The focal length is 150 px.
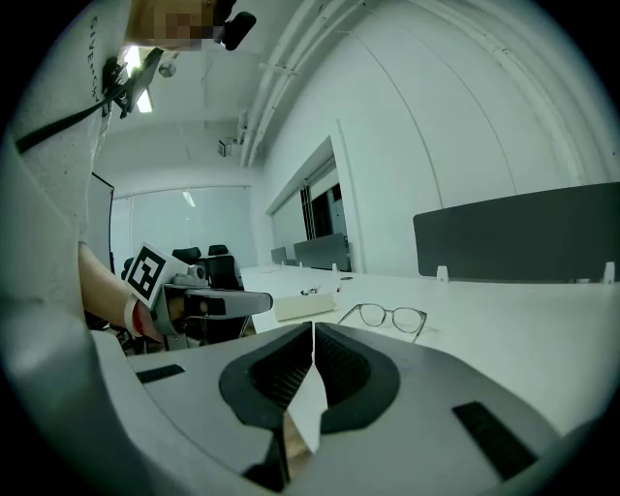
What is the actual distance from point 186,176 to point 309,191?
100.61 inches

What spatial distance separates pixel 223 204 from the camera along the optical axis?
2.516m

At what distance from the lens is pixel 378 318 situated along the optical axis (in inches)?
12.70

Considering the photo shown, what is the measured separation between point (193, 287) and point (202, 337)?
0.065 meters

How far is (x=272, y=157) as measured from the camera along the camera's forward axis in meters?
2.262

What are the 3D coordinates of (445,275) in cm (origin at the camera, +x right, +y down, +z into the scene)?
(47.5, 9.1, 41.8)

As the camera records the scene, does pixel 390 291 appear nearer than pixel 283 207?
Yes

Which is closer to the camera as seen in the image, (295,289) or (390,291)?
(390,291)

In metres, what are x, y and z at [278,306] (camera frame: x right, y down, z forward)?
(-0.094, 0.153, 0.380)

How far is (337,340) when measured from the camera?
7.5cm

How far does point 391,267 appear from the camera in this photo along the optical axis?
744 millimetres

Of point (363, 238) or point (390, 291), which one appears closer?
point (390, 291)

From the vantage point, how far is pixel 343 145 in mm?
895

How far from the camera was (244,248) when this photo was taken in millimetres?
2687

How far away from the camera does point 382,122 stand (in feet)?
2.056

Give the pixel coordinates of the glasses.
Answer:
(387, 317)

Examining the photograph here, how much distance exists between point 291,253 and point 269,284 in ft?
4.758

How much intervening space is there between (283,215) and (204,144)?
2.444m
